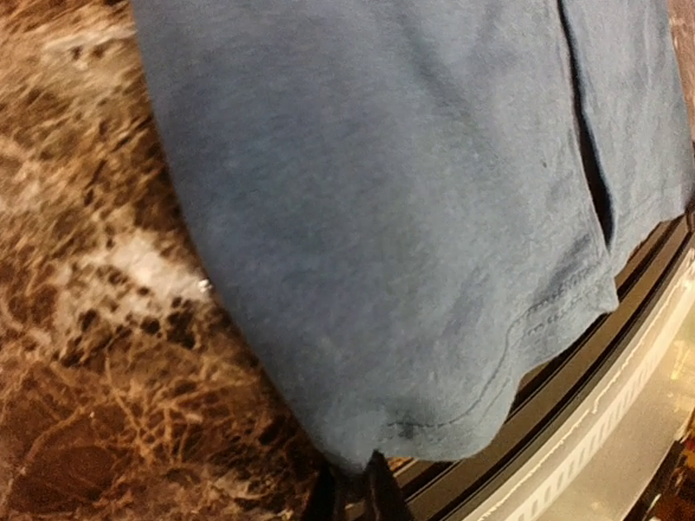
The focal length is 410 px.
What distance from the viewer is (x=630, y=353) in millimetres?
190

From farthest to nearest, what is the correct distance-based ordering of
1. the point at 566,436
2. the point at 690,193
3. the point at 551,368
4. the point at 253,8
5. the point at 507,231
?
the point at 690,193 > the point at 566,436 > the point at 551,368 > the point at 507,231 > the point at 253,8

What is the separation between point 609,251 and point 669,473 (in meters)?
0.66

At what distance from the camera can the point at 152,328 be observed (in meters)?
0.07

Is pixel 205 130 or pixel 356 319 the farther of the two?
pixel 356 319

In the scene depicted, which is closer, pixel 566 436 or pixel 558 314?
pixel 558 314

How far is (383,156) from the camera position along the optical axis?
0.08m

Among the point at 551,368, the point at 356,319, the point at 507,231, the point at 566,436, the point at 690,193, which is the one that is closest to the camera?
the point at 356,319

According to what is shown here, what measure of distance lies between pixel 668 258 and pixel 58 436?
30.8cm

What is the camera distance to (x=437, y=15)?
8.1 centimetres

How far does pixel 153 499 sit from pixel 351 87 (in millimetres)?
97

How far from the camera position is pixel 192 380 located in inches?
2.88

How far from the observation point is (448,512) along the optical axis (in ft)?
0.43

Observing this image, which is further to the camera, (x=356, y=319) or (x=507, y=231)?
(x=507, y=231)

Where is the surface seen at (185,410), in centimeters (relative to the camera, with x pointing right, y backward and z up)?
(-3.2, -7.3, -3.0)

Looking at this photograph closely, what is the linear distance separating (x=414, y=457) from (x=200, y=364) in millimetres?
70

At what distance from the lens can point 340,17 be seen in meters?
0.07

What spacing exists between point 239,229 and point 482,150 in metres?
0.06

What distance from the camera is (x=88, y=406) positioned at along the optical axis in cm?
6.3

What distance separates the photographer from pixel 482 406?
11.5cm

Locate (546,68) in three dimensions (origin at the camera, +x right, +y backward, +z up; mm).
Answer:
(62, -107, 60)

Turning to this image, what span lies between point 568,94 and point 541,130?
0.02 m

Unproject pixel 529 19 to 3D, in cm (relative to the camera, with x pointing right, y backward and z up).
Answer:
(5.5, -9.9, 7.2)
